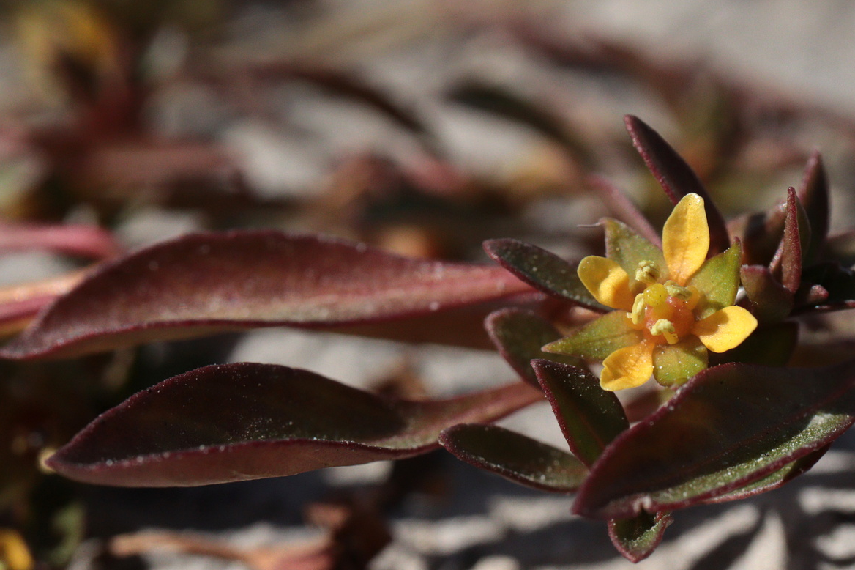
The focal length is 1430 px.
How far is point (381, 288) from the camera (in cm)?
7.8
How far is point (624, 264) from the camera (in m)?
0.071
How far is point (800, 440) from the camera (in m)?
0.066
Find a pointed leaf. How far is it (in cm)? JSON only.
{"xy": [249, 291], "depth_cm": 7.7}
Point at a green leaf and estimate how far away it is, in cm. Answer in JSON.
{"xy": [260, 429], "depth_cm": 6.8}
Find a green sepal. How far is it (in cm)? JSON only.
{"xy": [597, 338], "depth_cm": 6.9}
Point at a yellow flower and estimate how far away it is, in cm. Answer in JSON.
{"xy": [662, 305], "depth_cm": 6.7}
